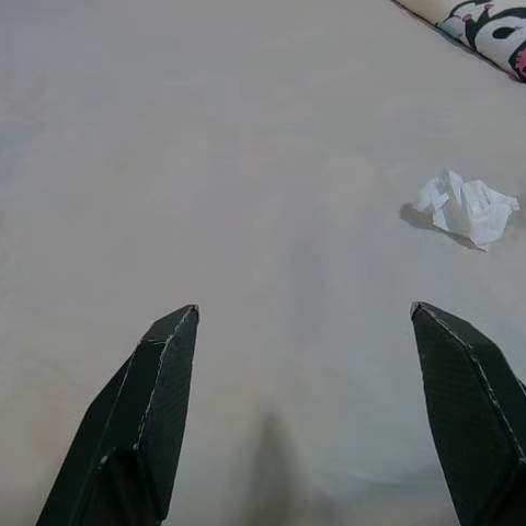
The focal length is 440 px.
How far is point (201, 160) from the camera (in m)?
0.300
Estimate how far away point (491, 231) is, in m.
0.277
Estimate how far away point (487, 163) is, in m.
0.353
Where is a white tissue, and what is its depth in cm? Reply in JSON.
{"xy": [472, 210], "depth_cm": 27.9}
